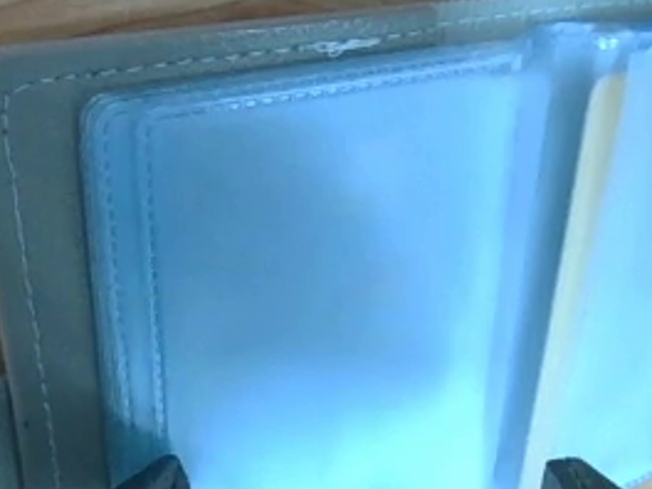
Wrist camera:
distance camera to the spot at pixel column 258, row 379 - 15.4 cm
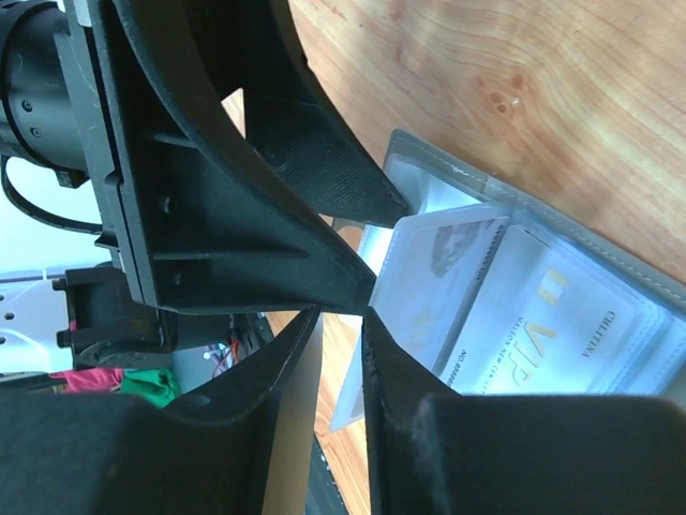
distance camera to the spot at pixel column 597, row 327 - 14.1 cm
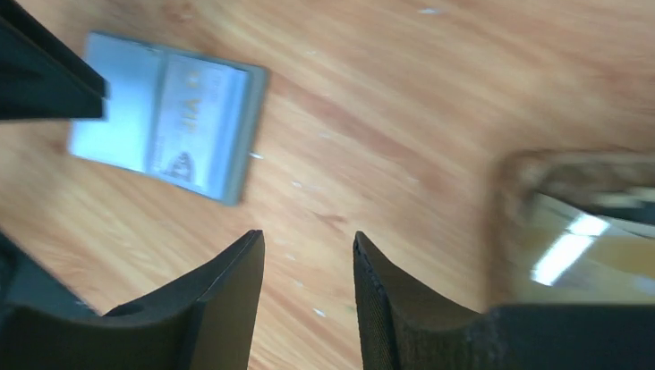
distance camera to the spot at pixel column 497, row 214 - 24.0 cm
